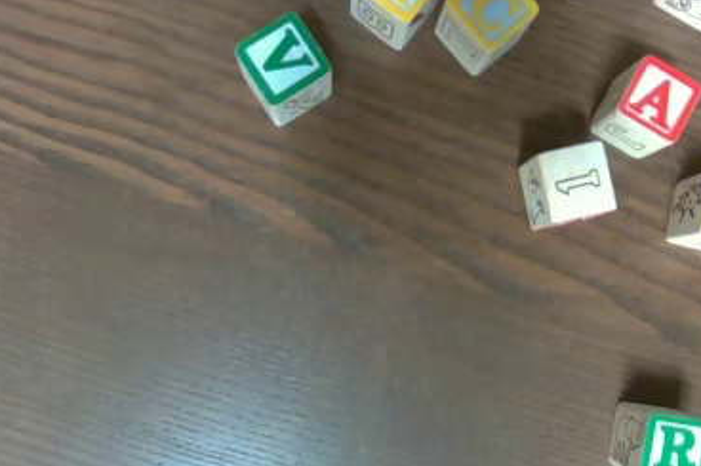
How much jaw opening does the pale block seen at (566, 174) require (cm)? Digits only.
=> 3.6
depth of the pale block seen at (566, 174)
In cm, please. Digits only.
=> 25.9
